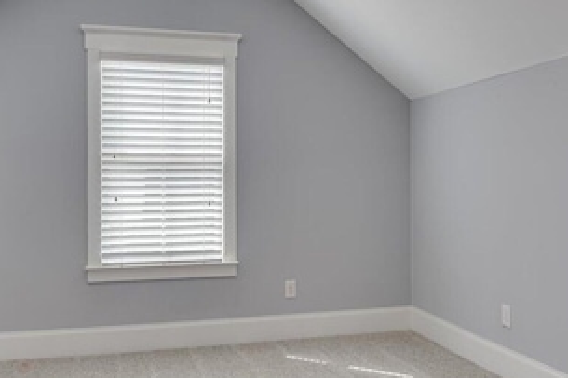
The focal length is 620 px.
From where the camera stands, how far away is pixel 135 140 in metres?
4.31

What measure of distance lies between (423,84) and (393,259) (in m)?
1.36

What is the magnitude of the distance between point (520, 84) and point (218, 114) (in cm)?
205

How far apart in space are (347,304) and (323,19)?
84.8 inches

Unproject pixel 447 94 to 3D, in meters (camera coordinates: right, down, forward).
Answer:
(1.16, -0.67, 4.32)

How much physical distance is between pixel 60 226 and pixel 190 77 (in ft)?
4.48

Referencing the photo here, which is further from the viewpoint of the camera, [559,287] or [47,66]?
[47,66]

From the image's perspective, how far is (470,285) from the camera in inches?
159

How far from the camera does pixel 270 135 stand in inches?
179

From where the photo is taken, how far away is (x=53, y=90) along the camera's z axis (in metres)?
4.18

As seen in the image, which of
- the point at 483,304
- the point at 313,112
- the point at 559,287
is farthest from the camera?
the point at 313,112

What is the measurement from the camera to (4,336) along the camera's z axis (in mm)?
4068

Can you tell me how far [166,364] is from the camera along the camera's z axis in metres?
3.98

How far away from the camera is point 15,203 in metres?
4.11

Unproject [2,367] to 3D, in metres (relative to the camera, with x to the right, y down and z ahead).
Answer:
(-1.77, 1.13, 3.91)

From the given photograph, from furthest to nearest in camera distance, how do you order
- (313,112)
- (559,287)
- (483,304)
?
(313,112)
(483,304)
(559,287)

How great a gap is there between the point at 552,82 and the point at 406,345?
2066 millimetres

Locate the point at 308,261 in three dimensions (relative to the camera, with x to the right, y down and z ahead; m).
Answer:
(0.18, 0.55, 4.62)

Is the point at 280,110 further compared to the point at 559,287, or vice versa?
the point at 280,110

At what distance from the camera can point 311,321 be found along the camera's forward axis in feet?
15.0

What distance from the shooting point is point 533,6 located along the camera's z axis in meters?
3.00

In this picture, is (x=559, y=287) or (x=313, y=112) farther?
(x=313, y=112)

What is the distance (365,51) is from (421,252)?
1.58 metres
